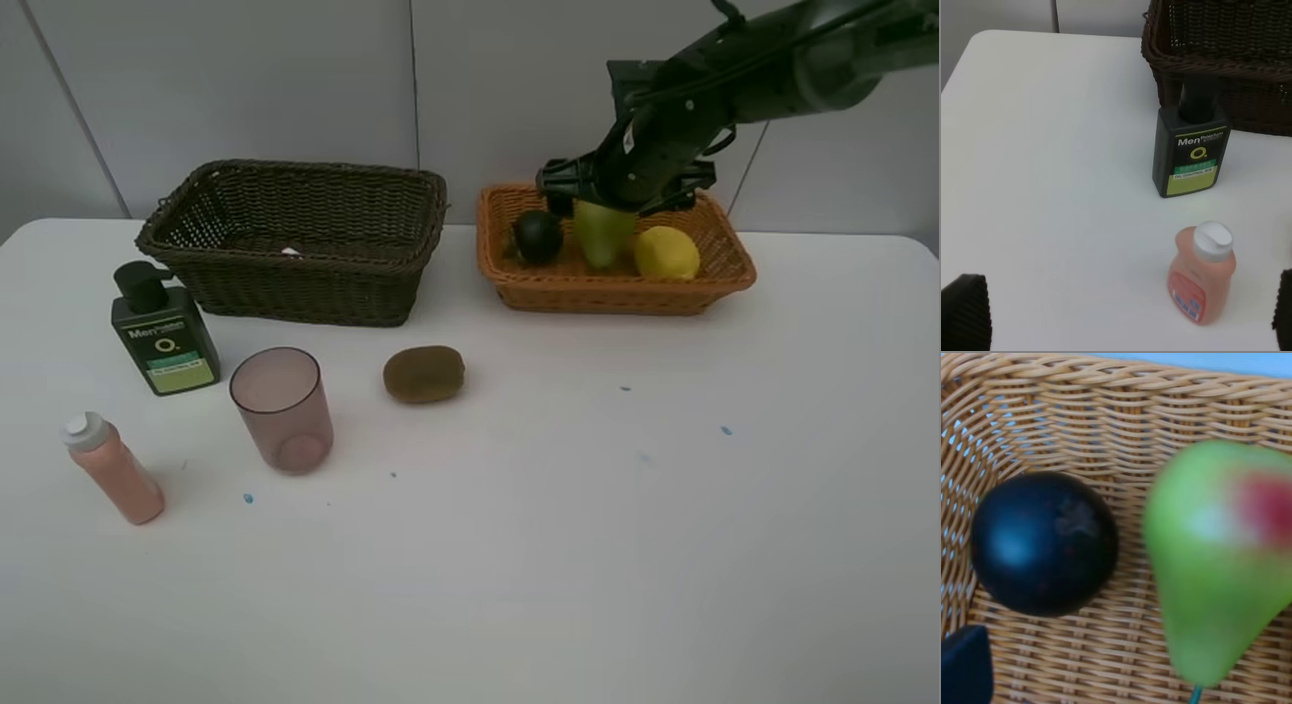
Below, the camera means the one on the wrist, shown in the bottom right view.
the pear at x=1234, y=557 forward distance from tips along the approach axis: 5 cm.
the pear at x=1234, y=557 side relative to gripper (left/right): Right.
